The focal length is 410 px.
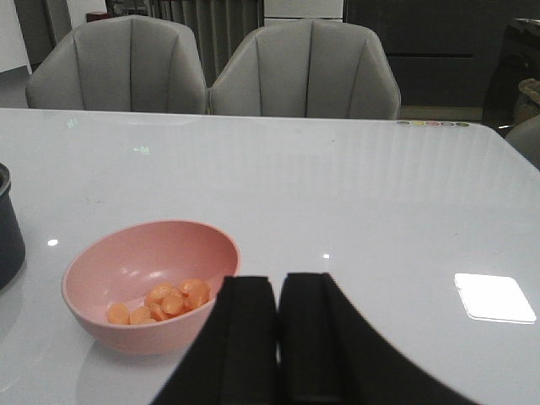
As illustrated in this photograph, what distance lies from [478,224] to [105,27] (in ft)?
3.405

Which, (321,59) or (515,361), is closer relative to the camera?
(515,361)

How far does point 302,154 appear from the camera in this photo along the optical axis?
679mm

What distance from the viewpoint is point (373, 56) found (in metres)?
0.989

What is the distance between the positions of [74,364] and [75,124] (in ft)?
2.080

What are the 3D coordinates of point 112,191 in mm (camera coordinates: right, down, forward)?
(-220, -3, 569)

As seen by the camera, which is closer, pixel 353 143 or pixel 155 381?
pixel 155 381

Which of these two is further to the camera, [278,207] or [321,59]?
[321,59]

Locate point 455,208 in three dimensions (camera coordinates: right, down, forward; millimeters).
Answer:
(226, 18, 517)

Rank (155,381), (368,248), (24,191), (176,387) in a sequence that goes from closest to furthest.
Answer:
(176,387) → (155,381) → (368,248) → (24,191)

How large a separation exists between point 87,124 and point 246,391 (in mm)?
860

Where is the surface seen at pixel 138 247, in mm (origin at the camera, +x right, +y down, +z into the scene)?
(-124, 49, 382)

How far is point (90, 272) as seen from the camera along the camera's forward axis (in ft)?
1.151

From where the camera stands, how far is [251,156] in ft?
2.212

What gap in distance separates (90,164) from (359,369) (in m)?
0.654

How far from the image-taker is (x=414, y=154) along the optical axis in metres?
0.674

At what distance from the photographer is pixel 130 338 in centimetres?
28.8

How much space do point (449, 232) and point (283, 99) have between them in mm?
704

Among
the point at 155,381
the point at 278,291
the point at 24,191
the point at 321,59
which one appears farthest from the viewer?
the point at 321,59

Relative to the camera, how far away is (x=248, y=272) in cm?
40.9

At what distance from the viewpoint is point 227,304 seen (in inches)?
4.01

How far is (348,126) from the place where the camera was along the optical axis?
804mm

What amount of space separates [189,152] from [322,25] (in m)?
0.585
